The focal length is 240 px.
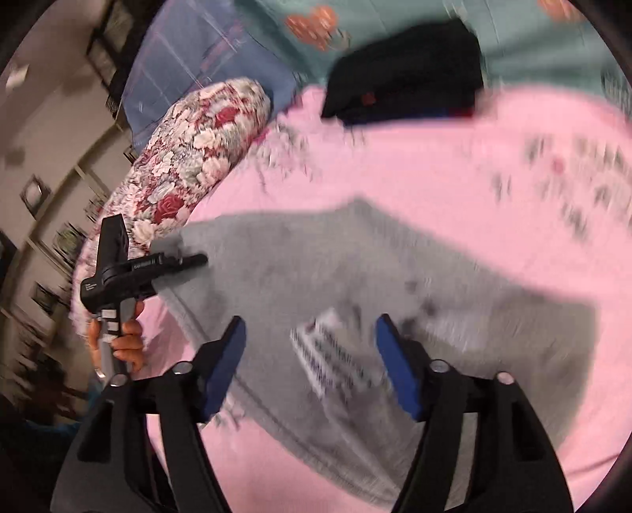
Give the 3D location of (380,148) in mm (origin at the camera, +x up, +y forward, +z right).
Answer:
(165, 332, 101)

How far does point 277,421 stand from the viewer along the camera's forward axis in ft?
0.507

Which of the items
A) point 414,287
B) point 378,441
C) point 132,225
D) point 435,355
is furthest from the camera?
point 132,225

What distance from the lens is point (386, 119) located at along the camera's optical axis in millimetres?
319

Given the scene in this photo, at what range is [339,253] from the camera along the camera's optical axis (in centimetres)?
23.5

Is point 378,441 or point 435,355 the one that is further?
point 435,355

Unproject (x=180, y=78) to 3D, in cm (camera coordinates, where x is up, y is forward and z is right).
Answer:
(75.4, 69.8, -55.8)

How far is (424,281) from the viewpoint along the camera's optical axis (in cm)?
18.5

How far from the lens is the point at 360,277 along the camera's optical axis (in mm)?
212

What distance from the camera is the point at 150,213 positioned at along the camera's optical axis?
461 mm

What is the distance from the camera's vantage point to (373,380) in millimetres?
152

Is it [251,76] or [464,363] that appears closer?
[464,363]

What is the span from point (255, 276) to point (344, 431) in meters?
0.179

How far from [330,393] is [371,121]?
14.50 inches

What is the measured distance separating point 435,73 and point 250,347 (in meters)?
0.391

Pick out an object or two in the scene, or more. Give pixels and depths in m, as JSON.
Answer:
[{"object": "white label", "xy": [336, 355], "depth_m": 0.174}]

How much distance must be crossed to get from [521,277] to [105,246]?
0.428 m

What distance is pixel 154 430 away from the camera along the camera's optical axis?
0.190 meters
